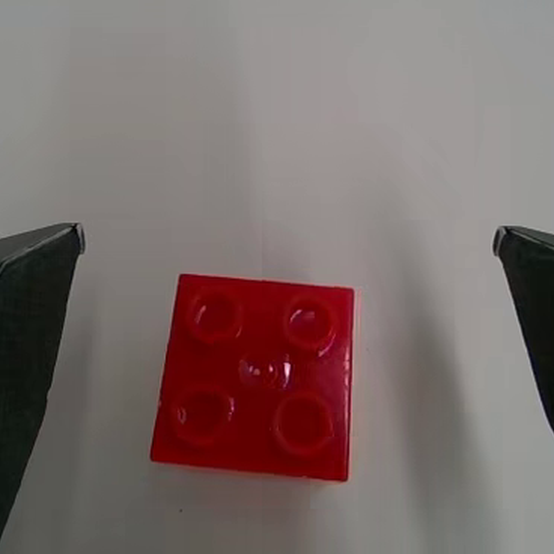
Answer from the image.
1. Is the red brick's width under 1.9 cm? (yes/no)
no
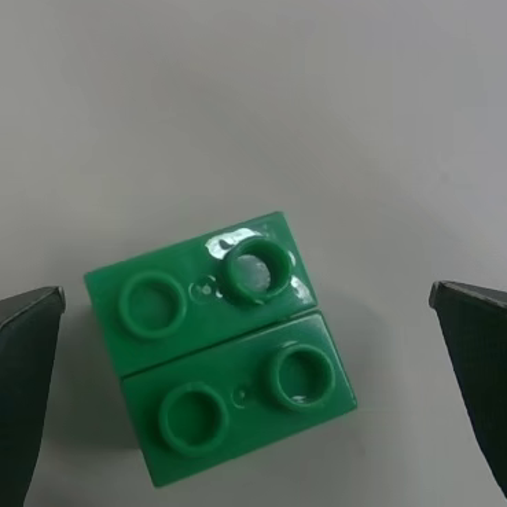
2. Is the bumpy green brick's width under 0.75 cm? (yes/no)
no
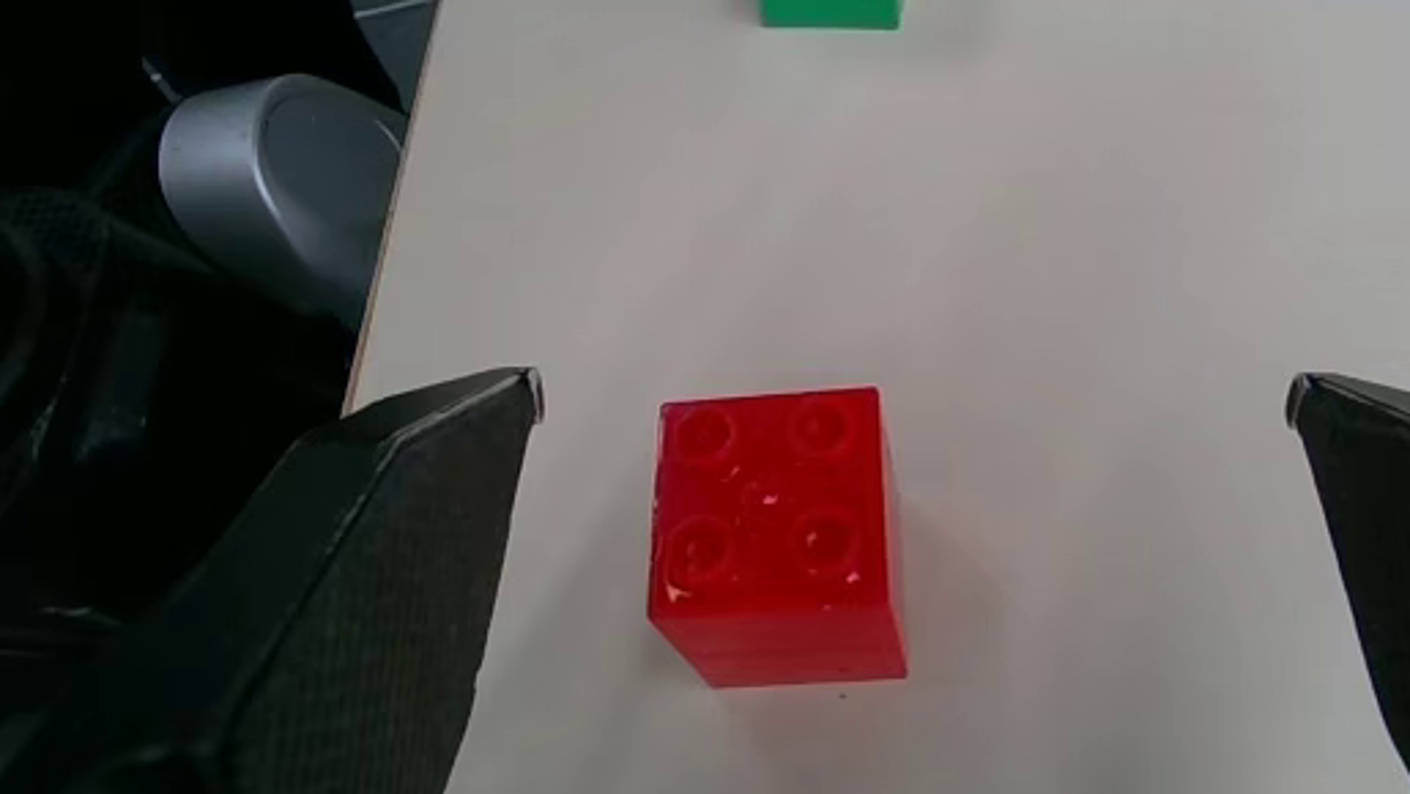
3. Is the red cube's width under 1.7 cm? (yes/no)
no
